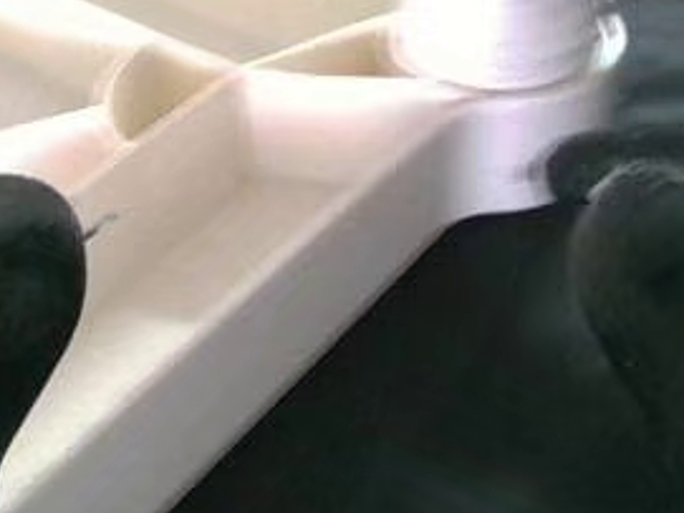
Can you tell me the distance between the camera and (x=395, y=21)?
0.25 meters

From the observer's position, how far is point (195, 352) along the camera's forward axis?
19.5 cm

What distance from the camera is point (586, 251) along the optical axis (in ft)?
0.33

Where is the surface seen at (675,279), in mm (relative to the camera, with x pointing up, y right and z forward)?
(-2, 27, 84)

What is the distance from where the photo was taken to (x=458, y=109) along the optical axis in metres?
0.23

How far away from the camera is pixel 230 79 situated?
0.23 metres

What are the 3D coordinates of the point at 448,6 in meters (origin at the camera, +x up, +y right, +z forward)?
(0.057, 0.024, 0.226)

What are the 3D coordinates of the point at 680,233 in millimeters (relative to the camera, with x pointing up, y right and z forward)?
(2, 27, 84)

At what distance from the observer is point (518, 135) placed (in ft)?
0.78

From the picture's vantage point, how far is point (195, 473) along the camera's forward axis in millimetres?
204

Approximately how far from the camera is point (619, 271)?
0.09 metres

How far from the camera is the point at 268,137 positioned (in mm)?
240
